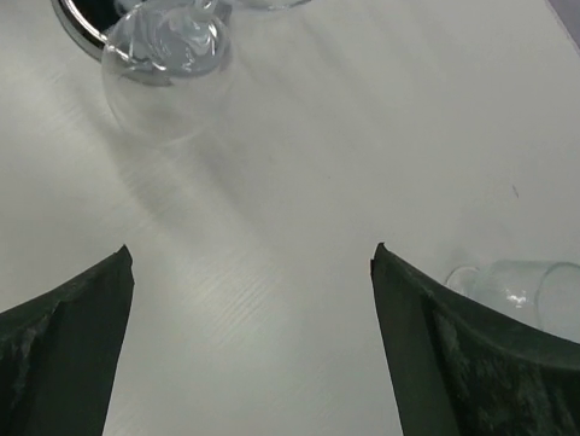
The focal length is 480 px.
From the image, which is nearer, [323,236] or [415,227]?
[323,236]

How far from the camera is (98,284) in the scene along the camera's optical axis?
11.8cm

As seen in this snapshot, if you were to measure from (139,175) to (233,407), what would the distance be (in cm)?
20.2

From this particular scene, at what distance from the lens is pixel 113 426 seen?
35.5 centimetres

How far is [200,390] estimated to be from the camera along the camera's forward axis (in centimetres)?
37.8

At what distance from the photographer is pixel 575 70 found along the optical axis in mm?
544

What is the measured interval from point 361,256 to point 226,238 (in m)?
0.126

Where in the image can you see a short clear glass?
(533, 295)

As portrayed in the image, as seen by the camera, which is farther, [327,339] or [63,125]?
[327,339]

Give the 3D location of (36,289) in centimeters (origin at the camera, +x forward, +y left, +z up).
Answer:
(34.1, 18.7, -5.2)

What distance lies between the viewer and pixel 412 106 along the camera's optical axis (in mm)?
464

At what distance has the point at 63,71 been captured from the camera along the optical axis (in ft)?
1.167

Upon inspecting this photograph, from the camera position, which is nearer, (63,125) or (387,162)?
(63,125)

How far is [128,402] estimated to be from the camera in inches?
14.14

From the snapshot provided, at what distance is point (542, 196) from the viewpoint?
51.4 cm

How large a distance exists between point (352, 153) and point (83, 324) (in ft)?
1.166

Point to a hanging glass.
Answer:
[165, 47]

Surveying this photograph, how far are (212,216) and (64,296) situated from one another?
28.6 centimetres

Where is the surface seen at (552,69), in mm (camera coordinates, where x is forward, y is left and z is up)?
(532, -294, 166)
